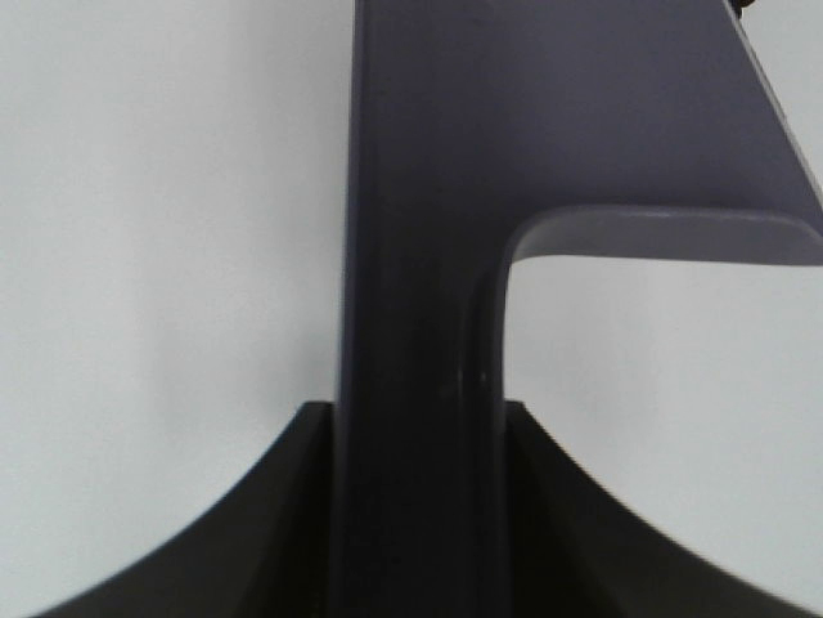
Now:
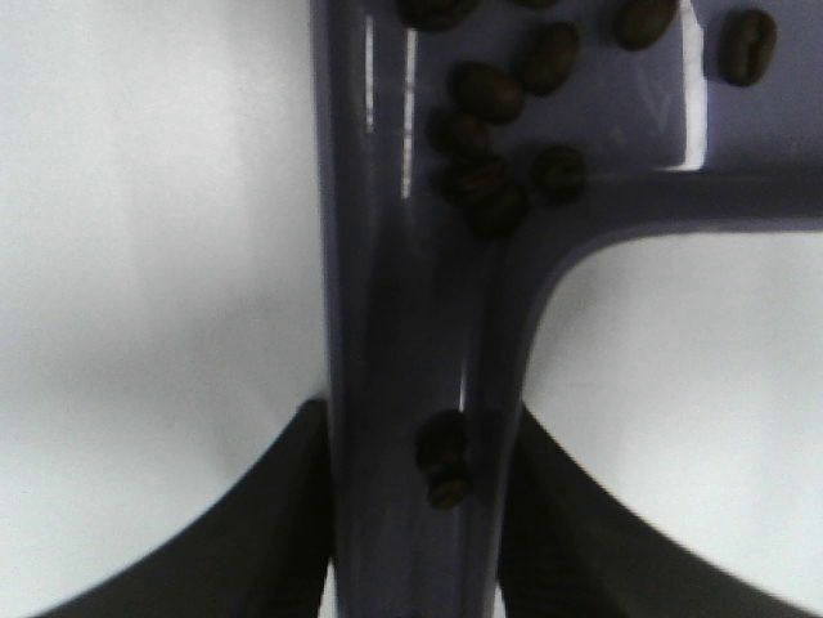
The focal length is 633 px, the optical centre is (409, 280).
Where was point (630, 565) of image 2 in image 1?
on the gripper
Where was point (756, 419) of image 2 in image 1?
[586, 454]
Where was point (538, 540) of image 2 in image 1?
on the gripper
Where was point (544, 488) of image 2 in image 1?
on the gripper
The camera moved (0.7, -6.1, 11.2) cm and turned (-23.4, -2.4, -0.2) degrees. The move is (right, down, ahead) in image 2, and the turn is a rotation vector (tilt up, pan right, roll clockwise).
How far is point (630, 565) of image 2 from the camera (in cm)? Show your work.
Same point in image 1: it moves with the camera, so can't triangulate
Depth by eye ≈ 6.8 cm
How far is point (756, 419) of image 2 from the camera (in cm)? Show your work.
Same point in image 1: (586, 454)
Lens distortion: small
Without the rotation = (586, 454) rotated by (23.4, 2.4, 0.2) degrees = (610, 192)
Parallax in y = 192 - 419 = -227 px
Pixels from centre = 192 - 280 = -88 px
Depth = (focal length × move down - pixels from centre × move ahead) / parallax = (633 × (-6.1) - (-88) × 11.2) / (-227) = (-3861.3 - (-985.6)) / (-227) = -2875.7 / (-227) = 12.7 cm
